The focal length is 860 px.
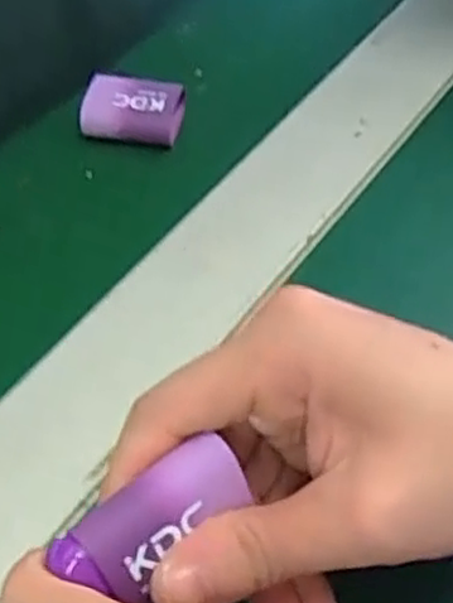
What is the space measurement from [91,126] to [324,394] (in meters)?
0.26

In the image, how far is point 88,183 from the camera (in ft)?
1.32

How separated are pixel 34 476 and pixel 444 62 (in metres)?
0.30

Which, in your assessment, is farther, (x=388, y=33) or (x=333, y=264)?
(x=333, y=264)

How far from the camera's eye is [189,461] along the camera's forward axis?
0.646 ft

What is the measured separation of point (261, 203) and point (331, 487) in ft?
0.68

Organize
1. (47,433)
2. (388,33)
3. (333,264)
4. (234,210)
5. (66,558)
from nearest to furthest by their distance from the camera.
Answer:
(66,558)
(47,433)
(234,210)
(388,33)
(333,264)

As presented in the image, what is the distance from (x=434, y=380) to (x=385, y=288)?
32.4cm

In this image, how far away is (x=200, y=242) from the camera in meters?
0.37

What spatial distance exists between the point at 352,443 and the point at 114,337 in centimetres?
15.0

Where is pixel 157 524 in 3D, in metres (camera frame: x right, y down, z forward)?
(-0.016, 0.051, 0.190)

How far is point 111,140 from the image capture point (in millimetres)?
417

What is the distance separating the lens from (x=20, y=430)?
0.29 meters

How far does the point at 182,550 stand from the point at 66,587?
28mm

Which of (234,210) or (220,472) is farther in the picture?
(234,210)

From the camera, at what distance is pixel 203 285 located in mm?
355

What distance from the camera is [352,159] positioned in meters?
0.41

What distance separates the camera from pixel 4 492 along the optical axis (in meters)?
0.28

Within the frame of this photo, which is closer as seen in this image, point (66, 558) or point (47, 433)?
point (66, 558)

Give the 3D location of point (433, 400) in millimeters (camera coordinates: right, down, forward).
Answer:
(47, 23, 194)

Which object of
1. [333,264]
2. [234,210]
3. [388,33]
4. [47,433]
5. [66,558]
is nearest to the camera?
[66,558]

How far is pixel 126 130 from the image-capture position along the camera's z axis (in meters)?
0.41

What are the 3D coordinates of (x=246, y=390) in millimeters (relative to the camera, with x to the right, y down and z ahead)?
(5, 21, 197)
